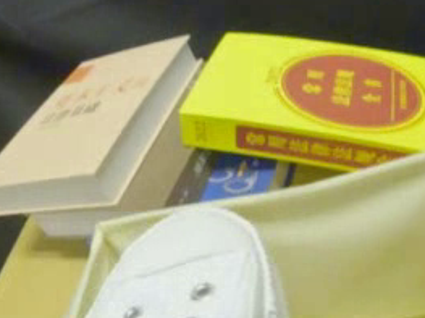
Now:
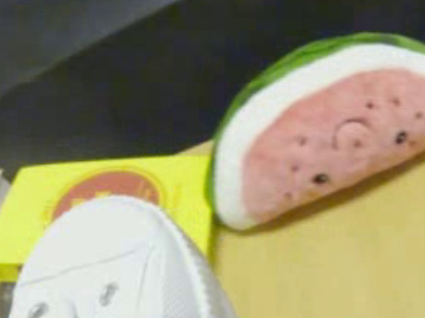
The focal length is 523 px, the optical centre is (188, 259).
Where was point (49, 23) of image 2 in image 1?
out of view
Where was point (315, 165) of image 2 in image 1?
out of view
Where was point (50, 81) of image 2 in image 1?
out of view
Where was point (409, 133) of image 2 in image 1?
out of view
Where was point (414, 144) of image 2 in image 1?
out of view
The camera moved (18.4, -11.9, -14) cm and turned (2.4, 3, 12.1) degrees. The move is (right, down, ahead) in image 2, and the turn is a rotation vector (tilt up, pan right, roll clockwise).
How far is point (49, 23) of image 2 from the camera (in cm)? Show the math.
In image 1: out of view, so can't triangulate
Depth by eye ~ 66.5 cm
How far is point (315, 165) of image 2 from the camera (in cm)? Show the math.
In image 1: out of view, so can't triangulate
Depth by eye ~ 47.9 cm
